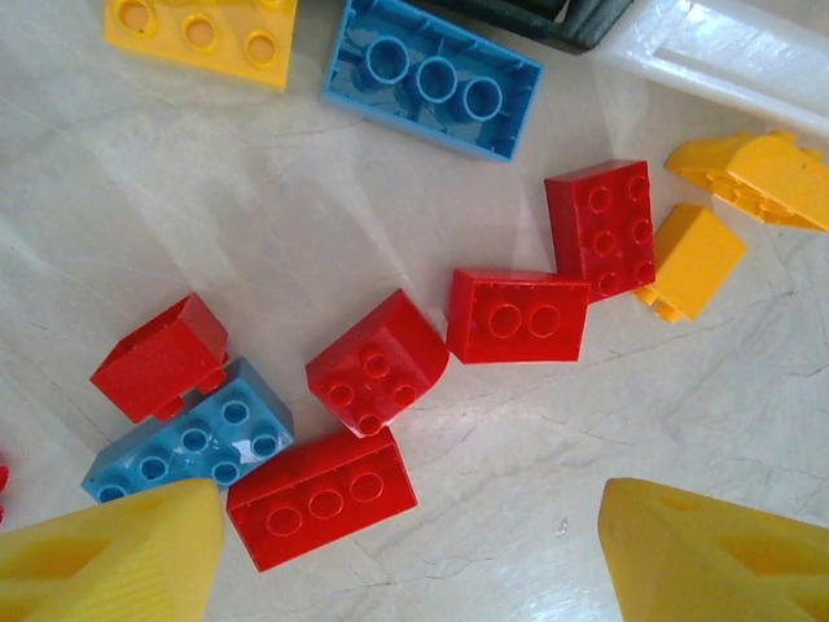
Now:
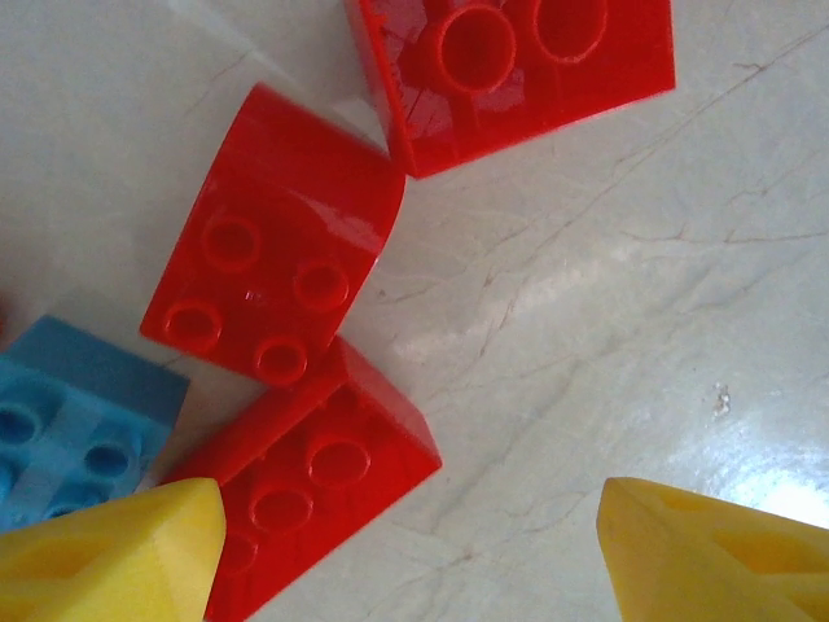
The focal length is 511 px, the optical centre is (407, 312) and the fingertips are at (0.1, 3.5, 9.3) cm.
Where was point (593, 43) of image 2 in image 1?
[550, 333]
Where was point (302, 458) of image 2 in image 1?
[350, 477]
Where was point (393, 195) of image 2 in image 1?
[444, 362]
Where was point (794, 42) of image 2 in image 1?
[636, 349]
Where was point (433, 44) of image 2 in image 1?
[488, 313]
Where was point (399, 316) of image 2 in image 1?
[413, 418]
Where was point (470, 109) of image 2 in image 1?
[494, 342]
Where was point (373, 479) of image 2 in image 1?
[378, 502]
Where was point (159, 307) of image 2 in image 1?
[327, 380]
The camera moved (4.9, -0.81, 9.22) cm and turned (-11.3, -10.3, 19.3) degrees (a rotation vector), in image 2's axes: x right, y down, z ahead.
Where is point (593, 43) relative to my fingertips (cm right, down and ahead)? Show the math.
Same point in image 1: (550, 333)
Lens distortion: small
With the camera's turn undone = (550, 333) rotated by (11.3, 10.3, -19.3) degrees = (639, 161)
Disparity in y = 161 - 43 = 118 px
Pixels from centre = 161 - 312 = -151 px
Depth = (focal length · move down - pixels from centre · move ahead) / disparity = (511 · (-0.81) - (-151) · 9.22) / 118 = (-413.91 - (-1392.22)) / 118 = 978.31 / 118 = 8.3 cm
Right of the camera = (x - centre x) · depth / focal length = (593 - 407) · 8.3 / 511 = 3.0 cm
Down from the camera = (y - centre y) · depth / focal length = (43 - 312) · 8.3 / 511 = -4.4 cm
Offset = (right, down, depth) - fingertips = (3.0, -4.4, 8.3) - (0.1, 3.5, 9.3) = (2.9, -7.9, -1.0) cm
Between the fingers? no
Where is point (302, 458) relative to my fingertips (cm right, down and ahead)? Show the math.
Same point in image 1: (350, 477)
Lens distortion: small
With the camera's turn undone = (350, 477) rotated by (11.3, 10.3, -19.3) degrees = (480, 367)
Disparity in x = 480 - 302 = 178 px
Pixels from centre = 480 - 407 = 73 px
Depth = (focal length · move right - pixels from centre · move ahead) / disparity = (511 · 4.9 - 73 · 9.22) / 178 = (2503.9 - 673.06) / 178 = 1830.84 / 178 = 10.3 cm
Right of the camera = (x - centre x) · depth / focal length = (302 - 407) · 10.3 / 511 = -2.1 cm
Down from the camera = (y - centre y) · depth / focal length = (458 - 312) · 10.3 / 511 = 2.9 cm
Offset = (right, down, depth) - fingertips = (-2.1, 2.9, 10.3) - (0.1, 3.5, 9.3) = (-2.2, -0.6, 1.0) cm
Between the fingers? maybe
